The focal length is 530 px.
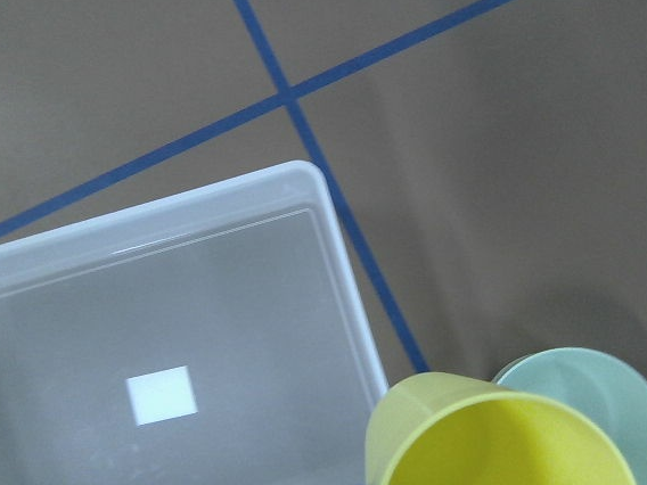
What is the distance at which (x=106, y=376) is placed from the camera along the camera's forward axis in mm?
388

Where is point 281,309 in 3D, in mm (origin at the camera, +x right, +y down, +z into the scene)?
(-30, 48, 382)

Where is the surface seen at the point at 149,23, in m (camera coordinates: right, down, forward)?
(-0.129, -0.163, 0.394)

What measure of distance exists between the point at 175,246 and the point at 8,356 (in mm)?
147

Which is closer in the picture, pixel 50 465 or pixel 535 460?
pixel 535 460

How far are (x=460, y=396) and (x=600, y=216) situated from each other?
0.811 feet

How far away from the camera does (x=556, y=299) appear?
1.218ft

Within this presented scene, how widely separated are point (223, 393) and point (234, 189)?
0.544ft

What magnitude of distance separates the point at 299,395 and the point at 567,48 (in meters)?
0.32

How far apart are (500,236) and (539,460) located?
192 millimetres

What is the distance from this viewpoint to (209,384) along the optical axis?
1.259 ft

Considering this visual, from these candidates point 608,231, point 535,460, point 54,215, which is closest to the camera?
point 535,460

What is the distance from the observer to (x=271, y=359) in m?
0.38

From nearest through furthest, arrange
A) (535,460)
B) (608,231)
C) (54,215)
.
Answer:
1. (535,460)
2. (608,231)
3. (54,215)

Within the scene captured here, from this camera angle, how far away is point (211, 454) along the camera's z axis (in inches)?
15.06

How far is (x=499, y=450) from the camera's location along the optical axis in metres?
0.22

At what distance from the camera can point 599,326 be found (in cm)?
36.9

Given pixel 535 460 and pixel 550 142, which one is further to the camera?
pixel 550 142

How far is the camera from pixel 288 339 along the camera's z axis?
1.250 ft

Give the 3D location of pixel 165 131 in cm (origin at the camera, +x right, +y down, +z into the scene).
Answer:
(-11.6, -8.2, 39.1)

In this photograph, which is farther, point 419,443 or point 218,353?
point 218,353

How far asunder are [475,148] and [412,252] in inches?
3.44

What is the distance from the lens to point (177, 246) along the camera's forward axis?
0.39 metres
